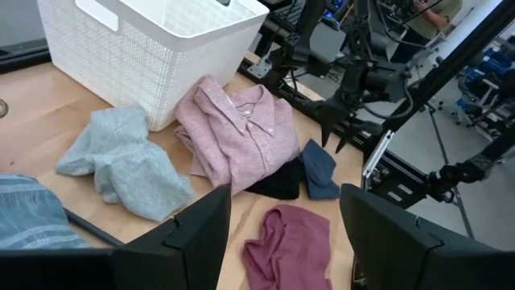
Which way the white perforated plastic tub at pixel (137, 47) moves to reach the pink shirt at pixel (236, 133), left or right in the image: right.
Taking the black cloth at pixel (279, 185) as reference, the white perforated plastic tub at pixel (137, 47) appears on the left side in the photo.
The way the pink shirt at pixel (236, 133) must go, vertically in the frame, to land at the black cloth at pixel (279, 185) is down.
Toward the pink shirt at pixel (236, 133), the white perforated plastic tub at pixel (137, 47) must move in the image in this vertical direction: down.
